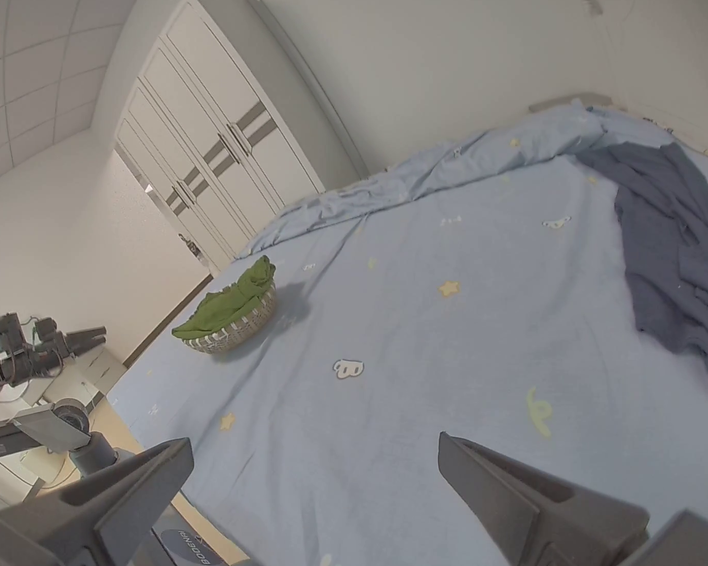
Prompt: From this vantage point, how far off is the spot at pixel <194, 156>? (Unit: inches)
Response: 65.8 in.

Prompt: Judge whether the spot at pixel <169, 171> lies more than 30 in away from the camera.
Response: Yes.

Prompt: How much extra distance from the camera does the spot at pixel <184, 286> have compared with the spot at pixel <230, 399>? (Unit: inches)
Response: 101.7 in.

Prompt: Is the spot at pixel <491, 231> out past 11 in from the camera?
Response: Yes.

